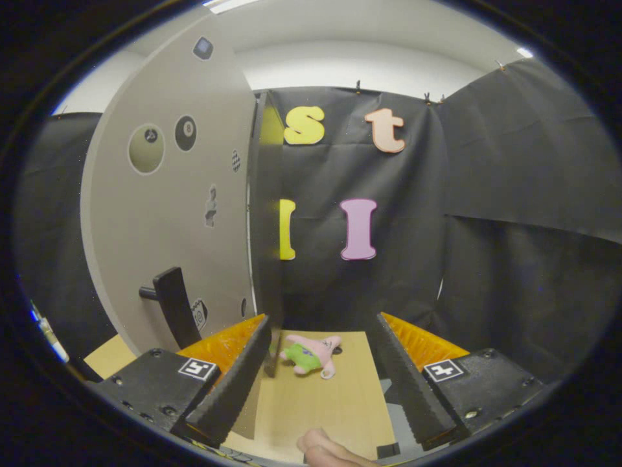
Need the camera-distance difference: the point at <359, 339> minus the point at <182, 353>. Roughly 29.5 in farther from the camera.
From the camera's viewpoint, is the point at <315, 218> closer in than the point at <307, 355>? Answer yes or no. No.
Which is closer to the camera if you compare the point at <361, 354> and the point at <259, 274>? It looks like the point at <259, 274> is nearer.
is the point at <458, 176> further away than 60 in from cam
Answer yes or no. No.
